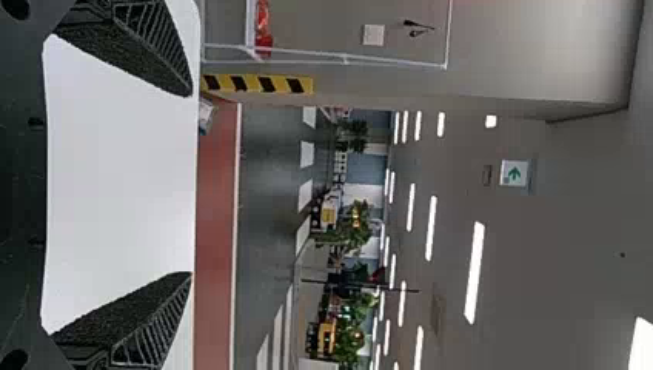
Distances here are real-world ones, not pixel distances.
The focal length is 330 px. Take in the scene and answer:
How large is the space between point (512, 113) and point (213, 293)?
9.155ft

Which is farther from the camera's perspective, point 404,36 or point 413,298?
point 413,298

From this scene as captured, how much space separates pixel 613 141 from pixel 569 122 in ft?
1.628

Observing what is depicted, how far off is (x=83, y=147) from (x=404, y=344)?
7.534m

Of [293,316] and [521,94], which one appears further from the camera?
[293,316]

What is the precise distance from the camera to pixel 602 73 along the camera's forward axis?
195.5 cm

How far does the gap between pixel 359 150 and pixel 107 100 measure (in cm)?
1025.1

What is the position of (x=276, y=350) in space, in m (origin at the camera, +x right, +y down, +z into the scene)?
(-0.831, 2.771, 5.506)

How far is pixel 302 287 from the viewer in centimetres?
747.4

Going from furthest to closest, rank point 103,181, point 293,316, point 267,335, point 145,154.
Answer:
point 293,316 > point 267,335 > point 145,154 > point 103,181

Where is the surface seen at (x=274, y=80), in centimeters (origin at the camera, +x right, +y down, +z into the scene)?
(-33.9, -67.5, 219.1)

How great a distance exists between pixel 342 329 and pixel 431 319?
4185 mm

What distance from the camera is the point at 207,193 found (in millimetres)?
2582

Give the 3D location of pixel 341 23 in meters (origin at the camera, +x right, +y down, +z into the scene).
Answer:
(0.092, -1.011, 2.104)

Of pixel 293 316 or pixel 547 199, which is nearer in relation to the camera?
pixel 547 199

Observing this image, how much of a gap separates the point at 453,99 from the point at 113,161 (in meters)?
2.169

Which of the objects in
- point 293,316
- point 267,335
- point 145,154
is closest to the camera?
point 145,154

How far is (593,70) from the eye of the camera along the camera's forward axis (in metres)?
1.959

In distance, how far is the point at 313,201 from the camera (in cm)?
935.3

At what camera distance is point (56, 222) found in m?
0.347

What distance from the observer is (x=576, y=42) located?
195.4 centimetres

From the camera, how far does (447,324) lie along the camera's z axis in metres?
4.986

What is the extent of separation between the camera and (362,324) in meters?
9.804
